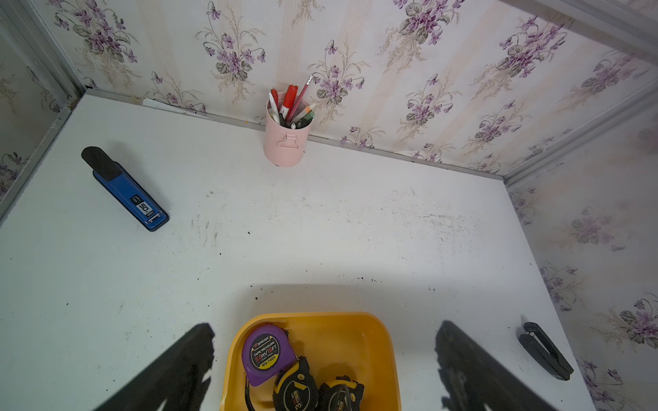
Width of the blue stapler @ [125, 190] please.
About 3.9 cm.

